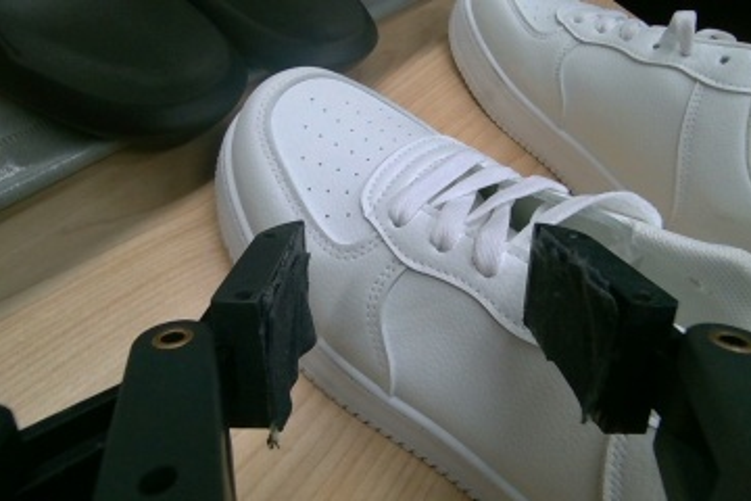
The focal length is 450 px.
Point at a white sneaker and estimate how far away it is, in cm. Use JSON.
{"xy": [426, 358], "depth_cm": 14.7}
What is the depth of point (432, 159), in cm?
16.5
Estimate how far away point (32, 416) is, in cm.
14.8
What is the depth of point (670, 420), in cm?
6.9
